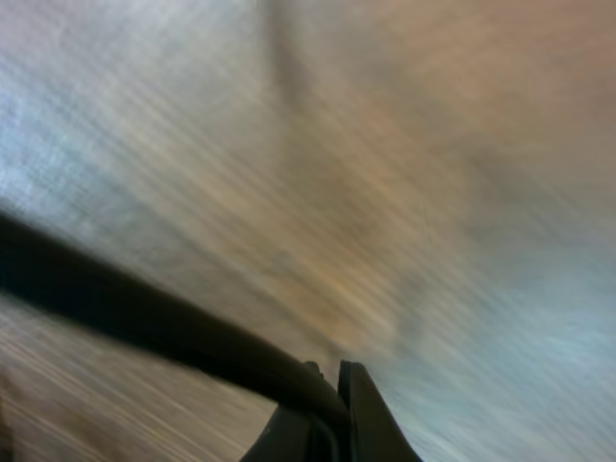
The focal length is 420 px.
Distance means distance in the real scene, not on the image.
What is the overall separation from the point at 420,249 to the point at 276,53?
5.2 cm

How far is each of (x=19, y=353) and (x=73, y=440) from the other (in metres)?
0.033

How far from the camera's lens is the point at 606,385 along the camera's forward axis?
0.328ft

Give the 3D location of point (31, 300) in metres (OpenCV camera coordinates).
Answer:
(-0.071, 0.018, 0.110)

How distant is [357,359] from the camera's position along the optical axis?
0.106 m

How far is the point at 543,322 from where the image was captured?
96mm

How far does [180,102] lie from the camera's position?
90mm

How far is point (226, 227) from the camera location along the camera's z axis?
9.8 cm

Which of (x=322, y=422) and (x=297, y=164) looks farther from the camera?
(x=297, y=164)

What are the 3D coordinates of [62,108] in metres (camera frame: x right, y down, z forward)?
(-0.054, -0.027, 0.094)

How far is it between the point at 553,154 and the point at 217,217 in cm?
7.5

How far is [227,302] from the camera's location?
105mm

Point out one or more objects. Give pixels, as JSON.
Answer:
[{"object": "cable", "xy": [96, 302]}]

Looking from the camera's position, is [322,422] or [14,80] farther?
[14,80]

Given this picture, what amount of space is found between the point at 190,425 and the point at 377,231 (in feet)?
0.252

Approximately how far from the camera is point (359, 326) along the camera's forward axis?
103 millimetres

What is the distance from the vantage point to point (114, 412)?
4.73 inches
